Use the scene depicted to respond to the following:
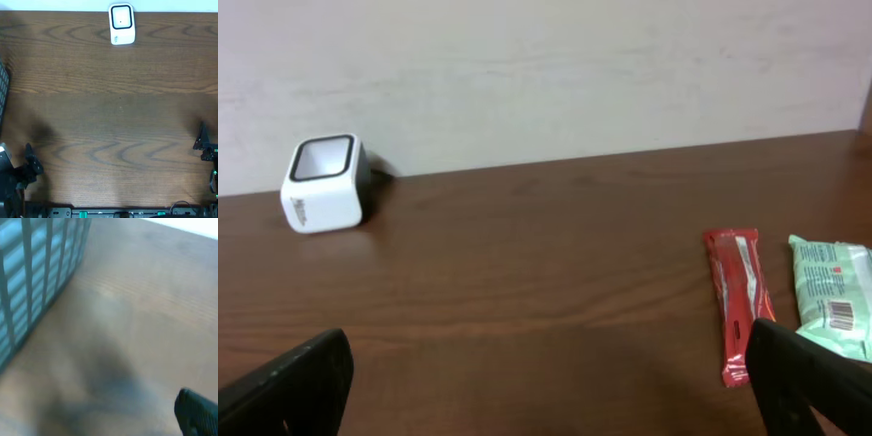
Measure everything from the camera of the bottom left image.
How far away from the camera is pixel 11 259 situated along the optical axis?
0.458 ft

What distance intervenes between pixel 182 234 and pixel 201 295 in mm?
221

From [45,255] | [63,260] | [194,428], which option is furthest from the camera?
[63,260]

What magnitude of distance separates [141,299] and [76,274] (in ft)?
0.426

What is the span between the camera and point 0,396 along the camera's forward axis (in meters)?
0.228

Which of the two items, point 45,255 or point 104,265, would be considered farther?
point 104,265

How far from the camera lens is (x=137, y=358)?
1.008ft

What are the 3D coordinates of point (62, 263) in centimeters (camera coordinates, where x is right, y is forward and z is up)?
(-6.0, 25.4, 8.1)

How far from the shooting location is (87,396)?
0.257 meters

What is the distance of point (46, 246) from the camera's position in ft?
0.609

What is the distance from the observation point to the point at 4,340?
18.8 cm

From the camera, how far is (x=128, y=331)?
1.089ft

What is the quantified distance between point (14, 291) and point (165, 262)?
1.241ft

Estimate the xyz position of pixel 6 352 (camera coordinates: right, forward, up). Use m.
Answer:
(-0.115, 0.211, -0.029)

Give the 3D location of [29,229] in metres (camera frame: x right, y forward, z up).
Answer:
(-0.060, 0.145, 0.074)

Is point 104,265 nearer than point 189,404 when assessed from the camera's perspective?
No

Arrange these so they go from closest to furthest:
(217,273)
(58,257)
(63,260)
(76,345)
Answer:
(58,257), (63,260), (76,345), (217,273)

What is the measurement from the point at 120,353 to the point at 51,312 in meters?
0.125

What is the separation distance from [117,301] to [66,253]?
0.140 m

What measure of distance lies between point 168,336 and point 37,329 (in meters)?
0.210

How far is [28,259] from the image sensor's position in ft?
0.541

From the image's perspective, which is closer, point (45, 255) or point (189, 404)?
point (189, 404)

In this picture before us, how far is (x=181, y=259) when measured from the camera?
0.484 metres
